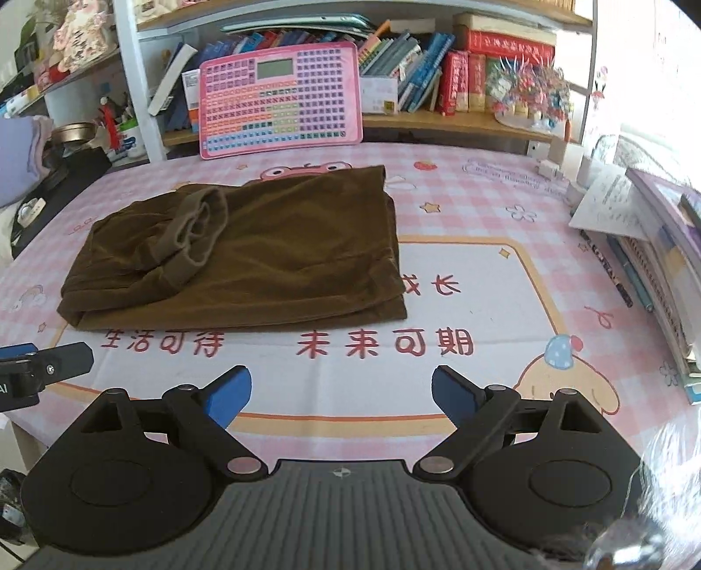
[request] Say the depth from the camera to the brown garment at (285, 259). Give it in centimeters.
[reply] 30.1 centimeters
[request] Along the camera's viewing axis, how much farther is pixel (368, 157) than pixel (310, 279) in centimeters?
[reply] 23.6 centimeters
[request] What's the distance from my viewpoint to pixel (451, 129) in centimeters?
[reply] 55.7 centimeters
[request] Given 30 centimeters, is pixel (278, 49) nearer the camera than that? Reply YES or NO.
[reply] NO
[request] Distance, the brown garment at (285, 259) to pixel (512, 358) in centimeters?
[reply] 21.5 centimeters
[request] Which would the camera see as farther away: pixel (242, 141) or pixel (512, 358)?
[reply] pixel (242, 141)
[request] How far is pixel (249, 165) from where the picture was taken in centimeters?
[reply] 52.3 centimeters
